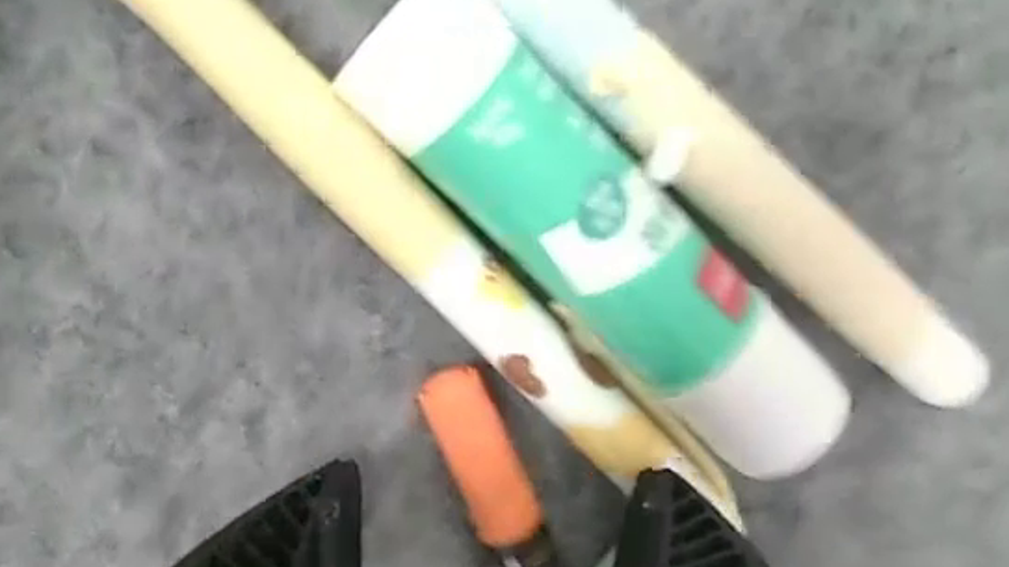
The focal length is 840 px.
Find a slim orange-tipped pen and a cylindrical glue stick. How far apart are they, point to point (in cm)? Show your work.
Slim orange-tipped pen: at (480, 454), depth ≈ 12.2 cm
Cylindrical glue stick: at (584, 222), depth ≈ 10.6 cm
Gap across the image ≈ 3.4 cm
Depth gap = 12.2 - 10.6 = 1.6 cm
Total distance = √(gap across the image² + depth gap²) = √(3.4² + 1.6²) = 3.8 cm
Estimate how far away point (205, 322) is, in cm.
11.8
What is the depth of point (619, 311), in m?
0.112
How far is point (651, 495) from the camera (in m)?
0.118
